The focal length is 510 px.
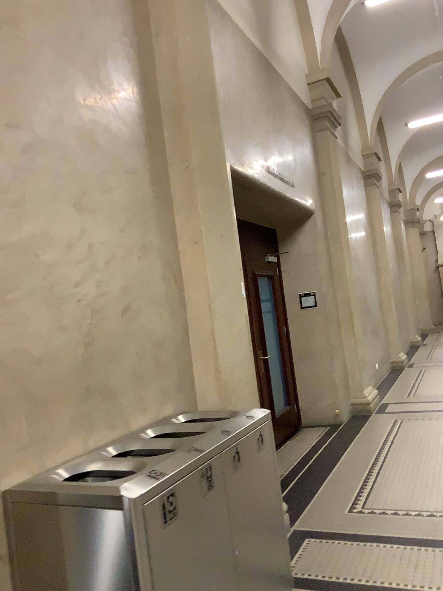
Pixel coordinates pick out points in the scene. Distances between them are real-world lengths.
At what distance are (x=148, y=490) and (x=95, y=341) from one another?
2.99ft

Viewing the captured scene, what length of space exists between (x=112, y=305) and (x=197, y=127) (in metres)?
1.38

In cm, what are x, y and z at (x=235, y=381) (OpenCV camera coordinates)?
(9, 54, 319)

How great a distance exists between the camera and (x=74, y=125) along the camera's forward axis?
2.43m

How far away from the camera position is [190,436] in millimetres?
2235

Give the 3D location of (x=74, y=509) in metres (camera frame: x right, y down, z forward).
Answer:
(-0.48, 0.69, 1.64)

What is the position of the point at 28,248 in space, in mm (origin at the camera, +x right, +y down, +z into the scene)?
(-787, -192, 2070)

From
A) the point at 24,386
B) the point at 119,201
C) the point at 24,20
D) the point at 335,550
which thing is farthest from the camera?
the point at 335,550

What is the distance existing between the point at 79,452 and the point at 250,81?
3.92 metres

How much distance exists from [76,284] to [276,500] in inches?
56.1

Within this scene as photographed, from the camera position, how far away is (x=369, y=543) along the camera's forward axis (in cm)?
313

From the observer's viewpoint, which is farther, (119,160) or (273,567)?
(119,160)

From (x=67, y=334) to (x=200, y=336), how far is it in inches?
42.6

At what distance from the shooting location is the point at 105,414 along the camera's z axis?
7.76 ft

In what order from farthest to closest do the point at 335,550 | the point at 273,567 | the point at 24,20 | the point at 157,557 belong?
1. the point at 335,550
2. the point at 273,567
3. the point at 24,20
4. the point at 157,557

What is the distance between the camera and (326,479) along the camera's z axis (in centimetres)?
435

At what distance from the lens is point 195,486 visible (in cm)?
187

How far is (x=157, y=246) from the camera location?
2972 mm

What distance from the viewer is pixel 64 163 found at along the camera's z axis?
7.66 feet

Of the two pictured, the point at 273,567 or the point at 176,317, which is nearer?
the point at 273,567

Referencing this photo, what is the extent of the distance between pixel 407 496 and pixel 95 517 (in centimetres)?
291

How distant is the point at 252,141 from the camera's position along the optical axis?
475cm
